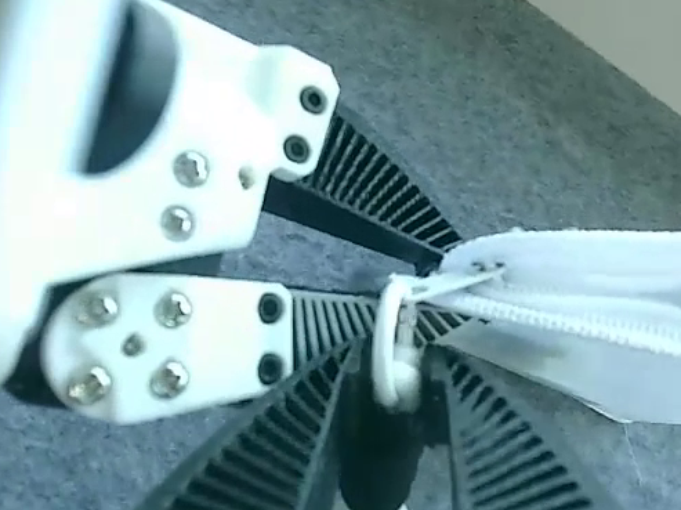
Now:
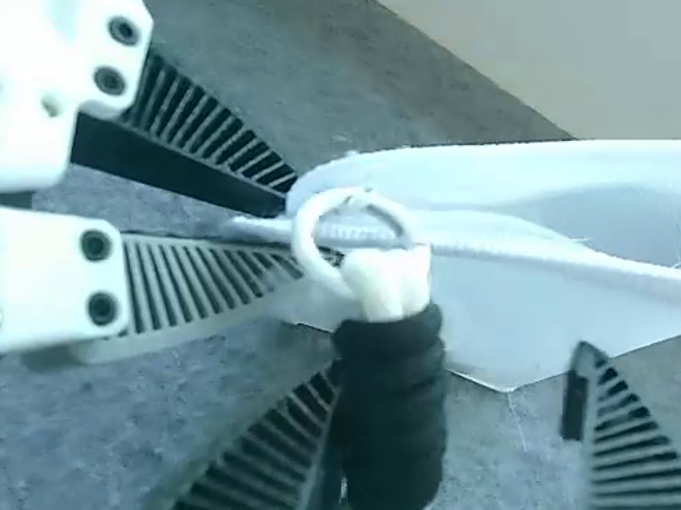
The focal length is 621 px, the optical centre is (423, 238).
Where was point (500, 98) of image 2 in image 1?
[647, 104]
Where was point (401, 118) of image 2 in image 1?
[539, 123]
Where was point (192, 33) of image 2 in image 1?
[345, 37]
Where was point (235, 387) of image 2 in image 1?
hidden
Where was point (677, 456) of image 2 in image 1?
on the gripper
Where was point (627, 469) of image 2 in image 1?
on the gripper
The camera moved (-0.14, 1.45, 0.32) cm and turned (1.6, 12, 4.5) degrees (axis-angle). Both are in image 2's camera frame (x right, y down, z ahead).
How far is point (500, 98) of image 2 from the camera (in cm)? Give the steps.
Same point in image 1: (647, 104)
Lens distortion: small
With the camera's turn undone = (647, 104) rotated by (-1.6, -12, -4.5) degrees = (498, 117)
Shift in y = 117 - 98 = 19 px
Pixels from centre = 117 - 238 = -121 px
Depth = (focal length * move down - pixels from centre * move ahead) / shift = (621 * 1.45 - (-121) * 0.32) / 19 = (900.45 - (-38.72)) / 19 = 939.17 / 19 = 49.4 cm
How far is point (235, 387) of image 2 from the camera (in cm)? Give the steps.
Same point in image 1: hidden, so can't triangulate
Estimated depth ~ 27.0 cm
